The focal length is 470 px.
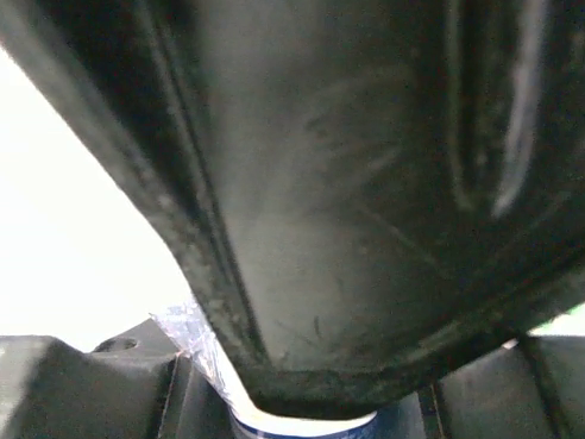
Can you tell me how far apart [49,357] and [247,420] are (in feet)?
0.134

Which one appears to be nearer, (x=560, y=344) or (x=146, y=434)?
(x=560, y=344)

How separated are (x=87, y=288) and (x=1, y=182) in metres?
0.088

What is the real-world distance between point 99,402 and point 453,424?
39mm

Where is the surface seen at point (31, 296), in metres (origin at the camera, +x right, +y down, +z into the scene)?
(-0.163, 0.048, 0.299)

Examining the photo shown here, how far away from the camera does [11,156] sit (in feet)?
1.026

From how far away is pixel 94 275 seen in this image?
31.2 centimetres

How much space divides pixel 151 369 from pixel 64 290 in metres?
0.282

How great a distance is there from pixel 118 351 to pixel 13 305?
0.900 feet

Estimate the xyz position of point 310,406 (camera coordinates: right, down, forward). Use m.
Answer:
(0.003, 0.027, 0.068)

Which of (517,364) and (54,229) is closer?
(517,364)

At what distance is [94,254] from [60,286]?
0.028m

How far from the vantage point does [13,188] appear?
309mm

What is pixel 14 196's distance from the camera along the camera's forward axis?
0.308 meters

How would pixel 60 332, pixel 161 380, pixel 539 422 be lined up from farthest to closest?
pixel 60 332
pixel 161 380
pixel 539 422

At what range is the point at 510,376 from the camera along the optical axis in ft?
0.122

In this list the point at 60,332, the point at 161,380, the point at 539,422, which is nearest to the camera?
the point at 539,422

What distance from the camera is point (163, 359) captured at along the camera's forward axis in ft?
0.198

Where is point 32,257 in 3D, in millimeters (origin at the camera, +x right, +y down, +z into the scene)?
(-165, 24, 304)

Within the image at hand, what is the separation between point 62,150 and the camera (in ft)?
1.059

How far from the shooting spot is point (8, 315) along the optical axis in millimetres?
294

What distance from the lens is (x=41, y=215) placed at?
311 millimetres

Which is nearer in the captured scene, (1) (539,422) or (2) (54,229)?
(1) (539,422)
